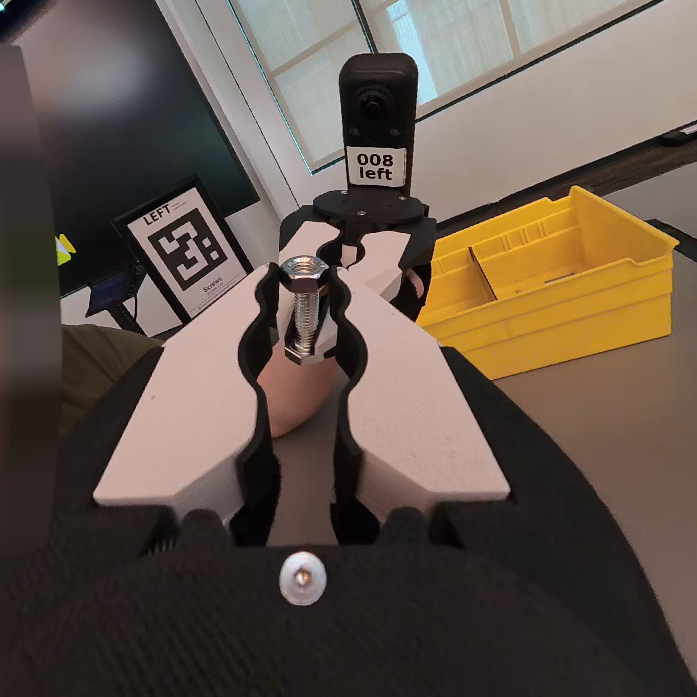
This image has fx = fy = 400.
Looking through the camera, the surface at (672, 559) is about 287 mm away.
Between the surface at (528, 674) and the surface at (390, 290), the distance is 158 mm.
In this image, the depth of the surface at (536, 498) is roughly 69 mm.
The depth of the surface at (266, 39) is 2352 mm.
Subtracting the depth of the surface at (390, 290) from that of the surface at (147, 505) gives -131 mm.
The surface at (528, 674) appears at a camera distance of 49 mm.
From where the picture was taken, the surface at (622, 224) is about 425 mm away.
